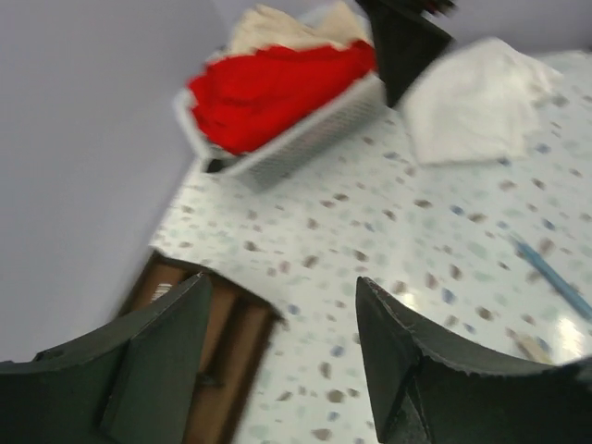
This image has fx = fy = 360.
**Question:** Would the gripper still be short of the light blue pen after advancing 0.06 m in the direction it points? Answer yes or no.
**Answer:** Yes

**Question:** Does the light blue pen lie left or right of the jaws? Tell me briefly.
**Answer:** To line up with the light blue pen, the gripper must shift right.

